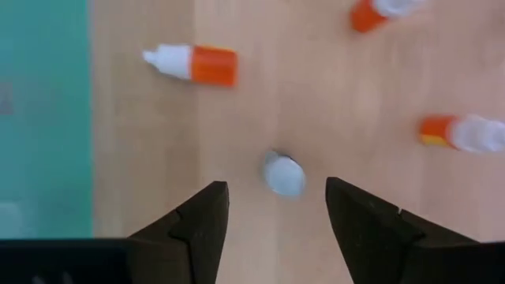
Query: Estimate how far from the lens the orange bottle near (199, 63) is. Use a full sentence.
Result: The orange bottle near (199, 63) sits 5.0 inches from the camera.
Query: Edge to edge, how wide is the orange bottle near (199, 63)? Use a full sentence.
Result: The orange bottle near (199, 63) has a width of 0.6 inches.
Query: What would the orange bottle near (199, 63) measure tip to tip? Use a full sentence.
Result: The object referred to as the orange bottle near (199, 63) is roughly 1.9 inches long.
